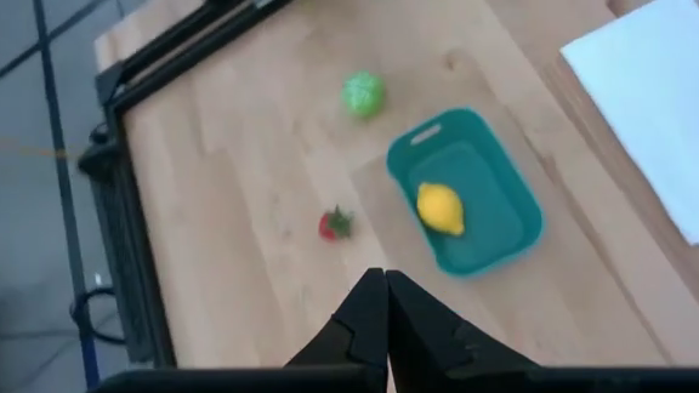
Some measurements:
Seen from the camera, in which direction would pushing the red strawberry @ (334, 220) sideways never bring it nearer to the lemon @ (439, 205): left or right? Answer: Left.
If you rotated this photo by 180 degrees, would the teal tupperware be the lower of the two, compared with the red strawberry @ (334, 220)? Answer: Yes.
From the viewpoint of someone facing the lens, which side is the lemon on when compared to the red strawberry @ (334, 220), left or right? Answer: Left.
